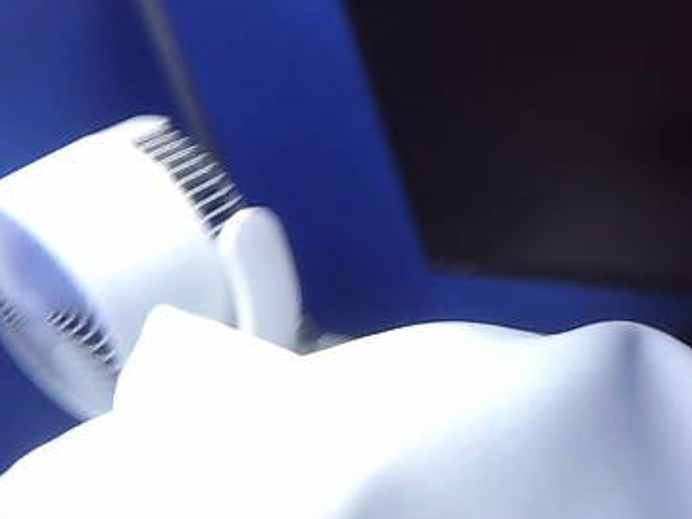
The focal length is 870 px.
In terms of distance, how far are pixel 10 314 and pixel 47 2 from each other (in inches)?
10.68

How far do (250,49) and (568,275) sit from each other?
0.401 meters

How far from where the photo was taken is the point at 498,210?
480mm

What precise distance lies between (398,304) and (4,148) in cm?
36.0

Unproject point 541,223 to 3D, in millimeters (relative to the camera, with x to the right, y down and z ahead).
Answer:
(105, -19, 467)

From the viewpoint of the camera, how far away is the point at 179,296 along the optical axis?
23.31 inches

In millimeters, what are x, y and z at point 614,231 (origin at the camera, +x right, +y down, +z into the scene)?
(136, -14, 440)

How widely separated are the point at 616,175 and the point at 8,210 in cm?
39.6

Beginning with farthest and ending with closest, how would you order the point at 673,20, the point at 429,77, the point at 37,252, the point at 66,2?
1. the point at 66,2
2. the point at 37,252
3. the point at 429,77
4. the point at 673,20

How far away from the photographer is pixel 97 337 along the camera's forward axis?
626 mm

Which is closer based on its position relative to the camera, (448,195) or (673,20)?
(673,20)

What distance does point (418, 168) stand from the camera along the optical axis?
1.630 feet

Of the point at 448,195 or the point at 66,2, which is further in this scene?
the point at 66,2

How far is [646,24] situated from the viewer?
36.3cm

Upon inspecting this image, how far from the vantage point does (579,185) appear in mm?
435

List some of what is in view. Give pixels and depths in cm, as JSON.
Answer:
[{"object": "dark screen", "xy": [677, 56], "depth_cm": 36.4}, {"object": "fan", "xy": [120, 258], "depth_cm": 58.2}]

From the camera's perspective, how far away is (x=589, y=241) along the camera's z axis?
454 millimetres

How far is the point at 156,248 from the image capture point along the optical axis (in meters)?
0.595
